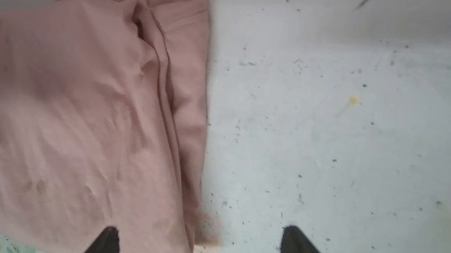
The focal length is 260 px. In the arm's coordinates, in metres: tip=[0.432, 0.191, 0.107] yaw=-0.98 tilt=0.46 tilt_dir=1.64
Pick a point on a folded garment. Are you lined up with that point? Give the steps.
Folded garment: pixel (75, 119)
Spot straight below the gripper: (251, 139)
Offset right in the image ~ -0.116 m
Offset up in the image ~ 0.009 m
Image right, in the arm's axes = (cos(yaw), sin(yaw)) = (cos(-0.98), sin(-0.98)) = (0.557, -0.830)
Image up, in the arm's axes = (-sin(yaw), cos(yaw)) = (0.830, 0.557)
Move = offset right * image right + offset up * image up = -0.116 * (0.557, -0.830) + 0.009 * (0.830, 0.557) = (-0.057, 0.101) m
Target = tip + move = (0.432, 0.191) + (-0.057, 0.101) = (0.375, 0.292) m
Length of the move = sqrt((-0.057)**2 + 0.101**2) = 0.116 m
Lined up (within 0.02 m)? 0.116 >= 0.02, so no
